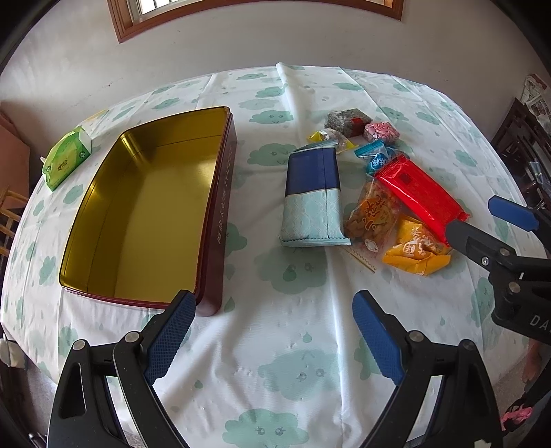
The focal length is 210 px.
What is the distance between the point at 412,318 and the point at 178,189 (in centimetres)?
28.3

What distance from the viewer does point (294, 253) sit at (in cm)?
18.7

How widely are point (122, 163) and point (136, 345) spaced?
0.28 meters

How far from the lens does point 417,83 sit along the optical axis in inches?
16.57

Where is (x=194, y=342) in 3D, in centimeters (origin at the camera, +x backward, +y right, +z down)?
(-15.3, -6.7, 9.0)

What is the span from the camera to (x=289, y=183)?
0.20m

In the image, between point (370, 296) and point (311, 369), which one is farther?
point (311, 369)

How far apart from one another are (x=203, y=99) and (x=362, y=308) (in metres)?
0.43

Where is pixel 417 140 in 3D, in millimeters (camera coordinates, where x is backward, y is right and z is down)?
(-267, 235, -155)

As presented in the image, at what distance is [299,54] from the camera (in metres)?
0.82

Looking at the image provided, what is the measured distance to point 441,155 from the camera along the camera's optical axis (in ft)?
0.82

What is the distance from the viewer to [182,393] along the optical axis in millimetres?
130

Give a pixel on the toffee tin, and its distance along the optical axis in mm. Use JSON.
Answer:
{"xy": [144, 214], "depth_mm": 216}

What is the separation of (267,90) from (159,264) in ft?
1.18

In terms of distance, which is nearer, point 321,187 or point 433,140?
point 321,187

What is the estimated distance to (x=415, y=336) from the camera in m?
0.07

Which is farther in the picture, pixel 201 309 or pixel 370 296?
pixel 201 309

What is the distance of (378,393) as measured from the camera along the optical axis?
0.405ft
